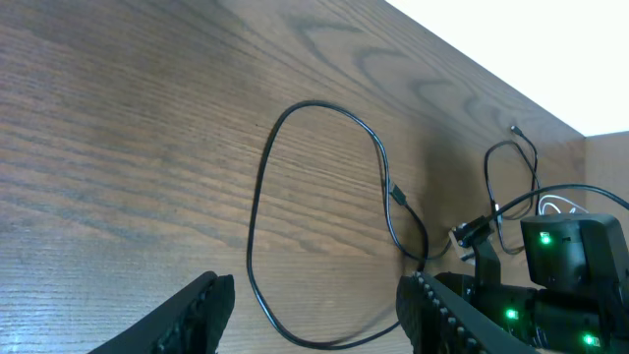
**Question:** In the direction the fingers point, how far is the green light located at 512,314 ahead of the jaws? (in centimeters) Reply in plain English.
**Answer:** The remaining forward travel before the fingers are even with the green light located at 512,314 is 14.8 centimetres.

**Question:** Compute the up-down displacement of the green light located at 512,314 from the gripper's pointing axis in the tool frame. (in centimeters) Reply in plain English.
**Answer:** The vertical component of the green light located at 512,314's offset from the gripper axis, in the wrist image, is 18.3 centimetres down.

**Question:** distance left right from fingers to the green light located at 512,314? (in centimeters) Reply in plain English.
**Answer:** The left-right offset of the green light located at 512,314 with respect to the end effector is 19.1 centimetres to the right.

